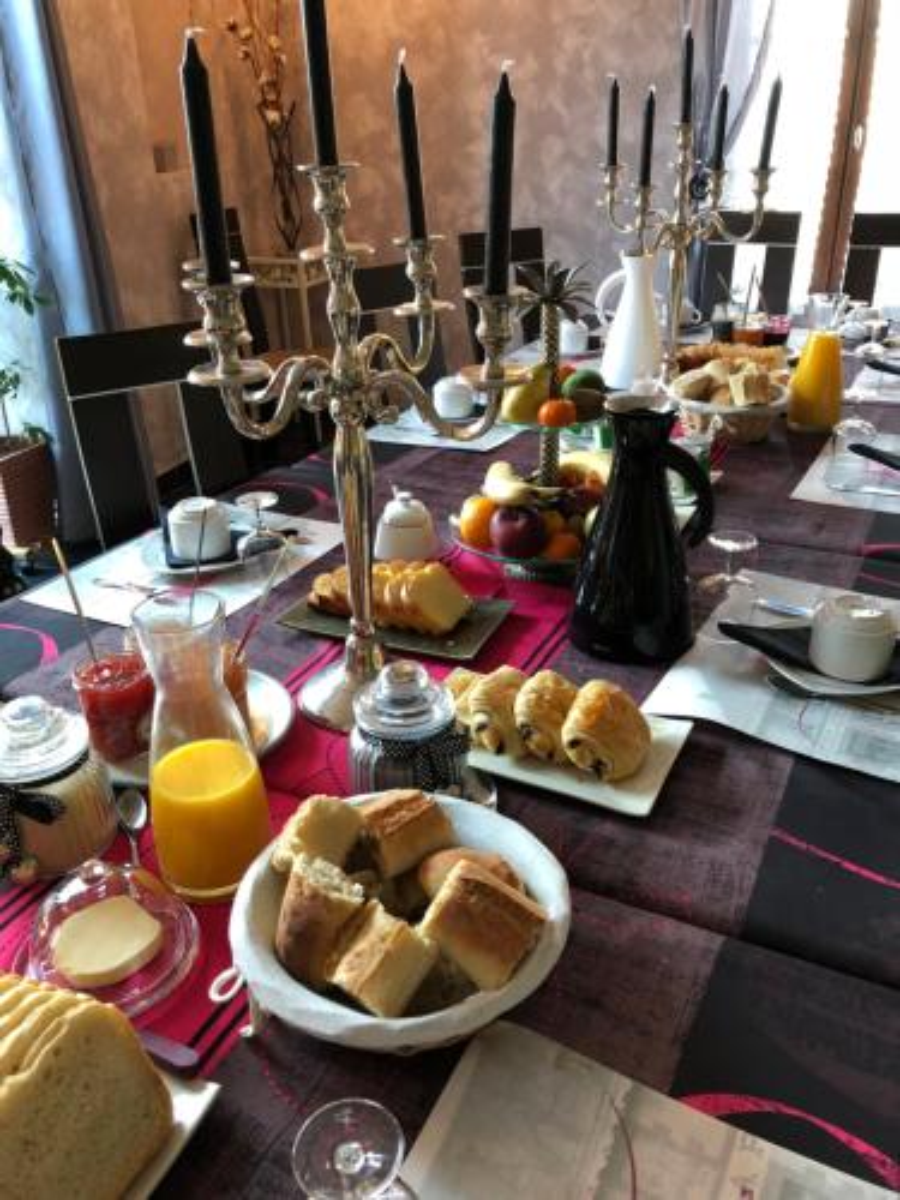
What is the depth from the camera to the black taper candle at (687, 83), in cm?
163.6
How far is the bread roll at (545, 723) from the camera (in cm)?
80.4
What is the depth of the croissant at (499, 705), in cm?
82.0
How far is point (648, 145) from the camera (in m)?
1.705
